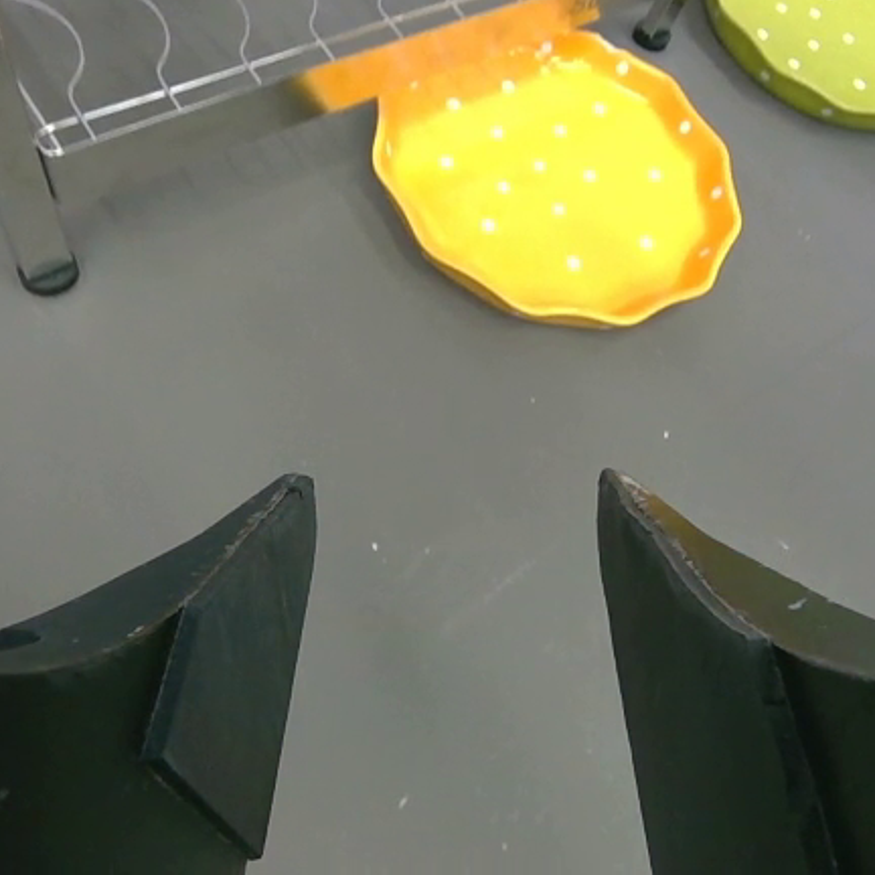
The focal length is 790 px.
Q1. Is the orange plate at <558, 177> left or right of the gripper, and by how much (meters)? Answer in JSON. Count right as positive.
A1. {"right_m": 0.054}

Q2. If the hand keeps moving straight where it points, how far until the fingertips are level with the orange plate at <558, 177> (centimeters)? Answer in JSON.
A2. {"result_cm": 27.2}

